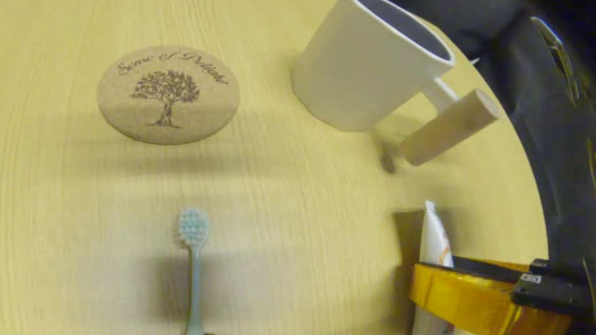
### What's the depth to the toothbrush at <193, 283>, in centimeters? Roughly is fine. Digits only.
14

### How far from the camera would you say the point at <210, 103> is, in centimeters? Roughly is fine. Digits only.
19

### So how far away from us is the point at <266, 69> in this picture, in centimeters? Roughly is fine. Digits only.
24

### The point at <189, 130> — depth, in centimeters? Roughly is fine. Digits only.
18

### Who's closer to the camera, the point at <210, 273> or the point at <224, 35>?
point at <210, 273>

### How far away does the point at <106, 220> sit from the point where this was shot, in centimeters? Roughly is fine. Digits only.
13

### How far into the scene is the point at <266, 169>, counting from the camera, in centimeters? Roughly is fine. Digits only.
19

